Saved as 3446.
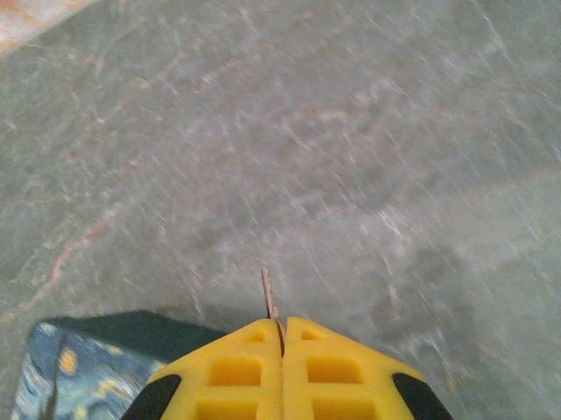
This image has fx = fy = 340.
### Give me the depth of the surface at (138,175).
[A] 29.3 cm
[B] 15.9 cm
[A]

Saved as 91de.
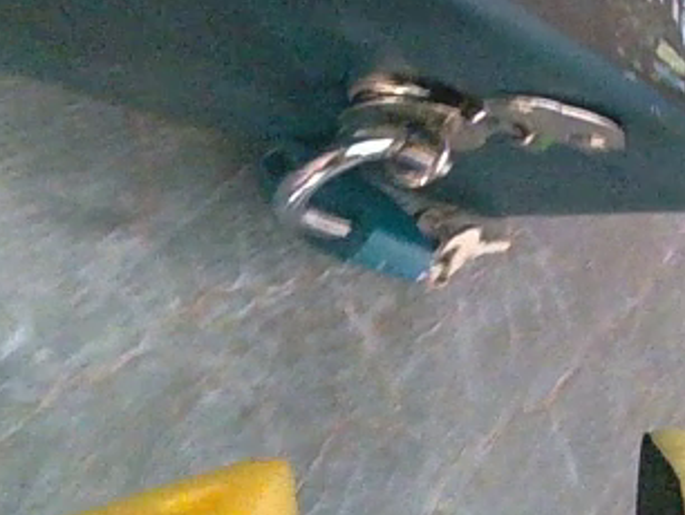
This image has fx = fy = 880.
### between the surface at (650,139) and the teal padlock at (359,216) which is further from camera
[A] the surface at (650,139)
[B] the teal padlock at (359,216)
[B]

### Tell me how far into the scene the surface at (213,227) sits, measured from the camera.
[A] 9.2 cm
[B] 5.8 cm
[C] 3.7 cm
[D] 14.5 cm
[D]

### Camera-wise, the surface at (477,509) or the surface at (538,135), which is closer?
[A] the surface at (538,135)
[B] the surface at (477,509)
[A]

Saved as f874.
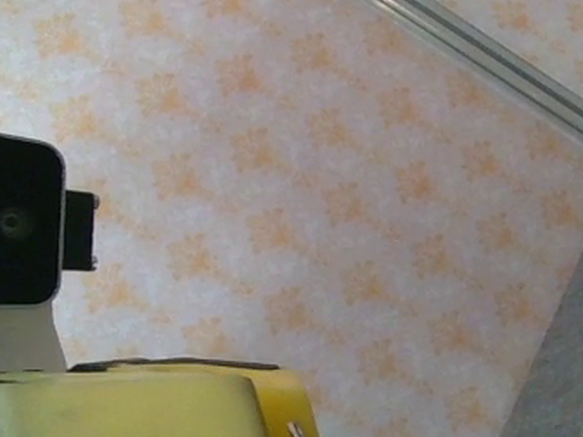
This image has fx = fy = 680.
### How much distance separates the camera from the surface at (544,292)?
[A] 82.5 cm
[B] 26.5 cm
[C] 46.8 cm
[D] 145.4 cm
[A]

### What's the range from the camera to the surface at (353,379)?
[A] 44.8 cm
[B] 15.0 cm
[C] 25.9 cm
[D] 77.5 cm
[D]

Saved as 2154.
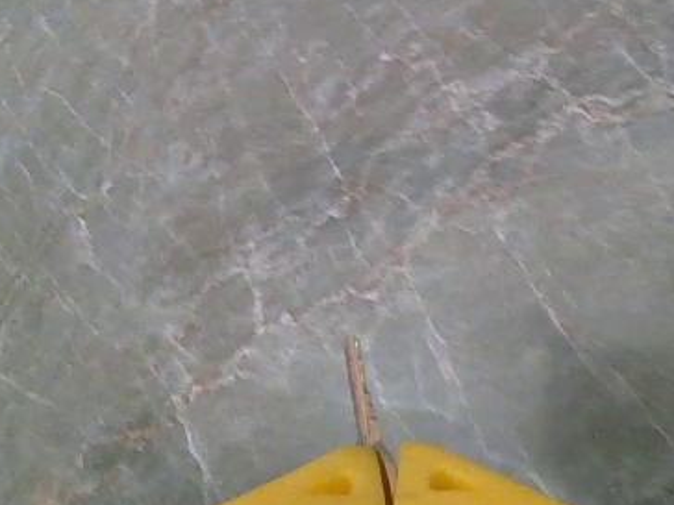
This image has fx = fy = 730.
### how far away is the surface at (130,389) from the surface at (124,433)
1.2 cm.

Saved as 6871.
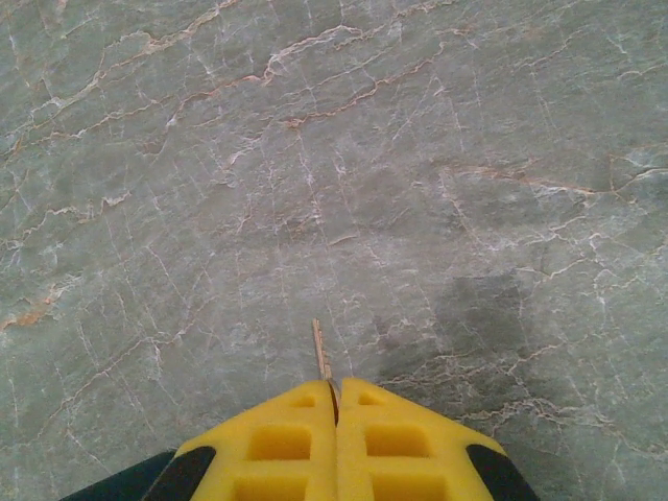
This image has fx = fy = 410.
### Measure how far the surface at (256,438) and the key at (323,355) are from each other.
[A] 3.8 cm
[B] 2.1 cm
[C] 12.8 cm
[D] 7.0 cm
[D]

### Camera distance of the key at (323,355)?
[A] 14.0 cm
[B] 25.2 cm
[A]

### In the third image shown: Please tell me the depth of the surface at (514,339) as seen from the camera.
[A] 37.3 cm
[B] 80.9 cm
[B]

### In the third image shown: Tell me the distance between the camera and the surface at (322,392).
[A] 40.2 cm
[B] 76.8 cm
[B]

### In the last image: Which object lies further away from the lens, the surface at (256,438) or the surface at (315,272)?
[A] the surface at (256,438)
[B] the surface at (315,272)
[B]

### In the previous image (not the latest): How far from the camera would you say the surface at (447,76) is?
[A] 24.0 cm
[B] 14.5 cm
[B]

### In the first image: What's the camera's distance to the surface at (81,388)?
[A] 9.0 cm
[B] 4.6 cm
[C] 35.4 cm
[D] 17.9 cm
[D]

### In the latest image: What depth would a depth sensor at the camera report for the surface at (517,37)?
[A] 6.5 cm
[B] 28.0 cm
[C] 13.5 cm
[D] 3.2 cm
[C]

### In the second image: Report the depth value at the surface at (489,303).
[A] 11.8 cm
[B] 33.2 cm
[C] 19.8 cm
[C]

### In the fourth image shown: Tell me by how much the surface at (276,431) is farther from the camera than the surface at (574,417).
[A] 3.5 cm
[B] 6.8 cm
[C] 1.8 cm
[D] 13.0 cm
[A]

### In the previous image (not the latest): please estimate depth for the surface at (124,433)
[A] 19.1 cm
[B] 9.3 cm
[A]

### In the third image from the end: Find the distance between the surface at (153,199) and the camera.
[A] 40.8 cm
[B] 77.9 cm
[B]

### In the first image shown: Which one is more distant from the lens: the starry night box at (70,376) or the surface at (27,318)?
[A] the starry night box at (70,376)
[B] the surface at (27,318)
[B]

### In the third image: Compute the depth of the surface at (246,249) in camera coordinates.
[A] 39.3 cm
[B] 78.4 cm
[B]

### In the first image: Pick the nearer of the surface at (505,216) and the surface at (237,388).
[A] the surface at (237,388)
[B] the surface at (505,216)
[A]

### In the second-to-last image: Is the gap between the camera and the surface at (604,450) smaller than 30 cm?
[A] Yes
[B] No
[A]

